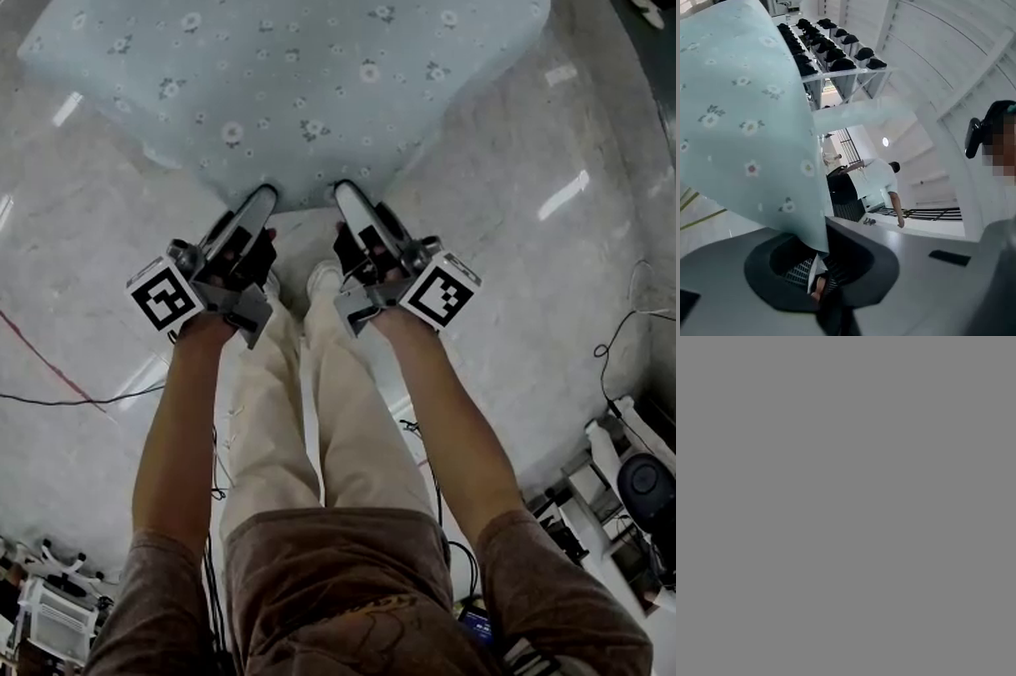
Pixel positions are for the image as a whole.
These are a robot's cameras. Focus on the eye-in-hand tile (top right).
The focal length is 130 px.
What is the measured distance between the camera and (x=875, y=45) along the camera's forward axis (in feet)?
6.95

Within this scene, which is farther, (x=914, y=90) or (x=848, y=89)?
(x=914, y=90)

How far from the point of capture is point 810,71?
3.108 feet

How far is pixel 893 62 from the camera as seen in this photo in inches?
87.00

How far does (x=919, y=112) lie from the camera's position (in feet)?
6.65

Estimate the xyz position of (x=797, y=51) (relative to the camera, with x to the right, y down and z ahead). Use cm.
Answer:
(-50.5, -134.7, 101.0)

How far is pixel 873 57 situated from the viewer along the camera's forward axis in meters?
1.29

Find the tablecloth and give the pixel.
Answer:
[716, 112]

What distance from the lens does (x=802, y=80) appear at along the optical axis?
948mm

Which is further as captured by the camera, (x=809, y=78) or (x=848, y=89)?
(x=848, y=89)

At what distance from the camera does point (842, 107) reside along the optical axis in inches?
58.81

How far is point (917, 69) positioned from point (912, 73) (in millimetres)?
145

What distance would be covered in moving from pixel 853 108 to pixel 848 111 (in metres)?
0.07

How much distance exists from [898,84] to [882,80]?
36.78 inches

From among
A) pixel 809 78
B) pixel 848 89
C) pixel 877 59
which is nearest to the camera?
pixel 809 78

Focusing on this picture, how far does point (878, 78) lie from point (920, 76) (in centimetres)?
108.2

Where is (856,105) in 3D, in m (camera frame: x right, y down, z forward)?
(0.135, -0.809, 1.552)

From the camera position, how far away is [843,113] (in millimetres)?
1490
